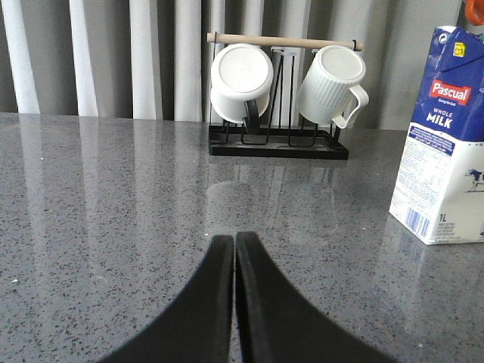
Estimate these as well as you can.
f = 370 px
1. Please work out how wide the cup seen at (336, 71) is.
It measures about 96 millimetres.
